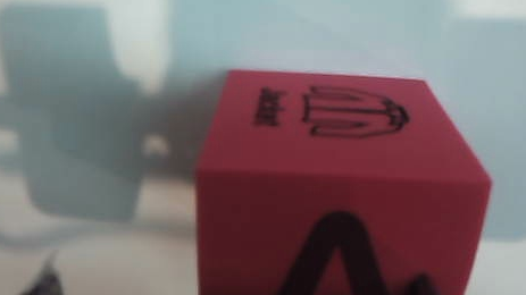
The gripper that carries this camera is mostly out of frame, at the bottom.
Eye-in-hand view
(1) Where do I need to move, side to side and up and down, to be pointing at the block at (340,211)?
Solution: Right by 19 mm, up by 15 mm
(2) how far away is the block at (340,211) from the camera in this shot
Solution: 91 mm
